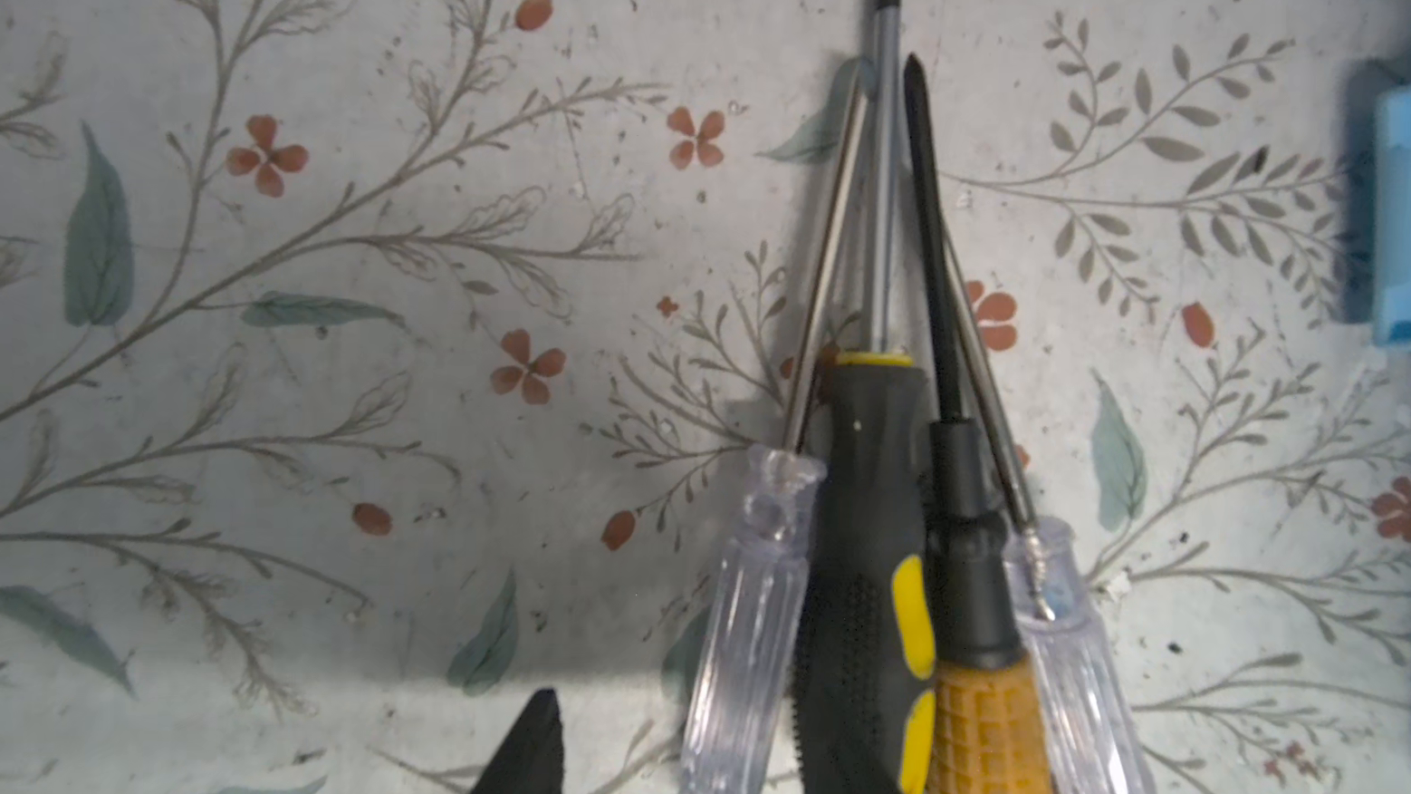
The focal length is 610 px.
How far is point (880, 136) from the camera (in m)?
0.12
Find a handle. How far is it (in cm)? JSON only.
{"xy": [869, 653], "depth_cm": 10.7}
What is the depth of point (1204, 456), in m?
0.13
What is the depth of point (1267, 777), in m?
0.14
